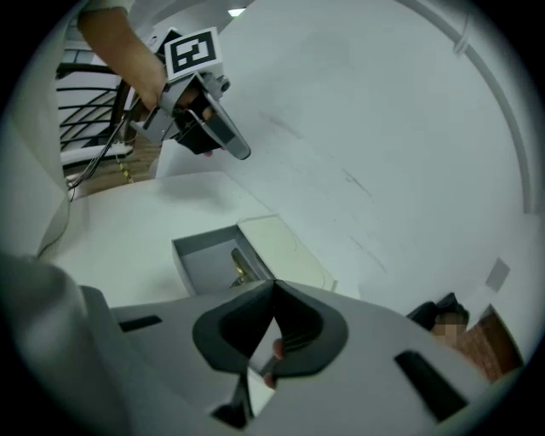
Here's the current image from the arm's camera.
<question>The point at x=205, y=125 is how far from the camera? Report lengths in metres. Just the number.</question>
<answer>0.123</answer>
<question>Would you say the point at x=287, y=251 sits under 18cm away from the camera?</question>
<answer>no</answer>
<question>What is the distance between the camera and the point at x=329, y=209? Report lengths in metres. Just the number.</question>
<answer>0.447</answer>
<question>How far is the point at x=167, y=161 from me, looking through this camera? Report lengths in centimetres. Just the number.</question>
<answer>64.2</answer>
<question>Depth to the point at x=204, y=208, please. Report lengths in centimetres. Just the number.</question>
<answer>32.1</answer>
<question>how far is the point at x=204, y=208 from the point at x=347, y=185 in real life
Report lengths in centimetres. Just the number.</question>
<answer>45.4</answer>
